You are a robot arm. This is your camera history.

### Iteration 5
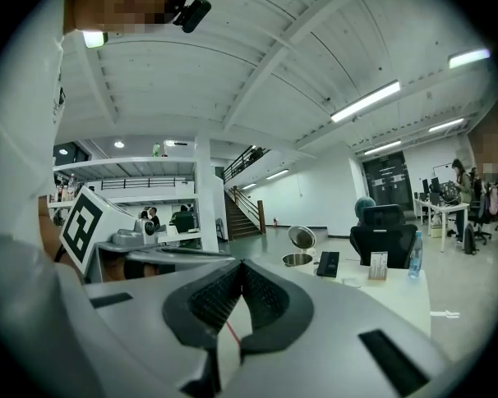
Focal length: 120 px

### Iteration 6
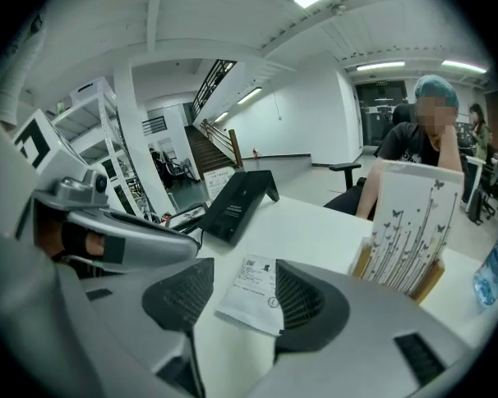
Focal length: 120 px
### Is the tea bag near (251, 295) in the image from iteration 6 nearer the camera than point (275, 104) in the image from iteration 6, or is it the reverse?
The tea bag near (251, 295) in the image from iteration 6.

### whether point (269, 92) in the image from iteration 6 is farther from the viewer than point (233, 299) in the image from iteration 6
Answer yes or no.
Yes.

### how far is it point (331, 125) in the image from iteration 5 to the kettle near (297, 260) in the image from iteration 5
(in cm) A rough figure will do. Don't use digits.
Three hundred three centimetres.

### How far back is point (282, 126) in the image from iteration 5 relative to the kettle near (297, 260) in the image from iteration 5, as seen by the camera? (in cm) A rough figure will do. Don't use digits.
One hundred ninety-two centimetres.

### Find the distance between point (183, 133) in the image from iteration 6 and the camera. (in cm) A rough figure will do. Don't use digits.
Two hundred ninety-three centimetres.

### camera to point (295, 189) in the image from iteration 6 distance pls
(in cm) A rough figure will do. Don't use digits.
Two hundred twenty-eight centimetres.

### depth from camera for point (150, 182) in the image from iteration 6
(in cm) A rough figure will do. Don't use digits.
One hundred twenty-five centimetres.

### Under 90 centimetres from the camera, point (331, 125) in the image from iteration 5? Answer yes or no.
No.

